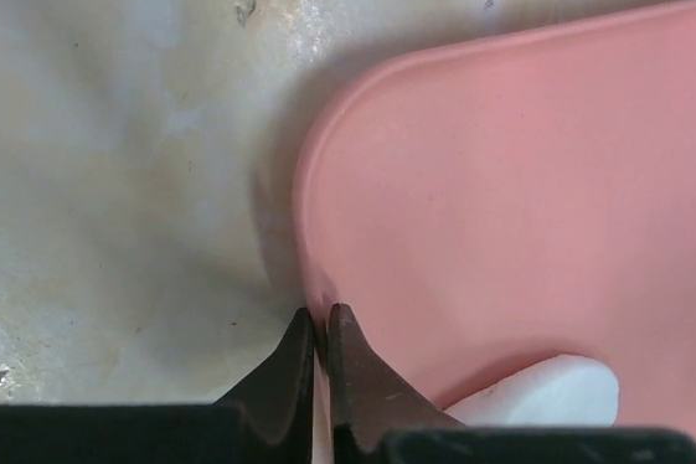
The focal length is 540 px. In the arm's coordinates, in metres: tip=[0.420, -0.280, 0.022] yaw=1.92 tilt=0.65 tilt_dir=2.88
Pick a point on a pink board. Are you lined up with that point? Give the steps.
Pink board: pixel (558, 174)
Spot straight below the gripper: (320, 312)
Gap right in the picture ≈ 0.080 m
Gap up in the picture ≈ 0.034 m
Picture right, in the arm's axes = (cos(yaw), sin(yaw)) = (cos(1.92), sin(1.92)) = (-0.342, 0.940)
Picture up, in the arm's axes = (-sin(yaw), cos(yaw)) = (-0.940, -0.342)
Move = gap right · picture right + gap up · picture up = 0.080 · (-0.342, 0.940) + 0.034 · (-0.940, -0.342) = (-0.059, 0.064) m
New position = tip + move = (0.420, -0.280) + (-0.059, 0.064) = (0.361, -0.216) m
Length of the move = √((-0.059)² + 0.064²) = 0.087 m
Lined up (within 0.02 m)? 0.087 ≥ 0.02, so no
